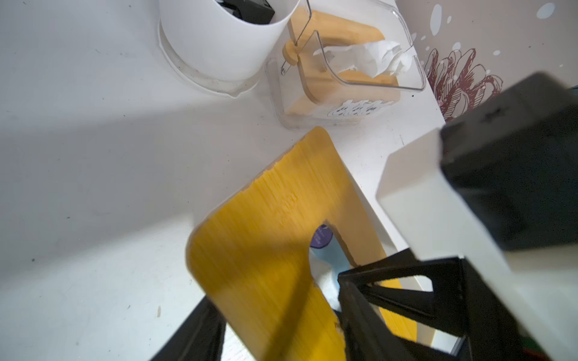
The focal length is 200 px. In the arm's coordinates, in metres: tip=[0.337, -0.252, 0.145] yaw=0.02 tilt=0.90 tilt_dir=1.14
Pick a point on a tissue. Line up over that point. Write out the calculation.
Tissue: pixel (374, 58)
Spot straight below the gripper: (285, 291)
Error right in the image ≈ 0.090 m
Error up in the image ≈ 0.171 m
Image right, in the arm's axes = (cos(yaw), sin(yaw)) = (cos(0.02), sin(0.02)) = (1.000, 0.020)
Image up, in the arm's axes = (-sin(yaw), cos(yaw)) = (-0.020, 1.000)
Move = error right × image right + error up × image up = 0.090 × (1.000, 0.020) + 0.171 × (-0.020, 1.000) = (0.087, 0.173) m
Goal = tip + move = (0.337, -0.252) + (0.087, 0.173) = (0.424, -0.079) m
Distance to move = √(0.087² + 0.173²) = 0.194 m
Lined up before the move (within 0.02 m)? 0.194 ≥ 0.02, so no
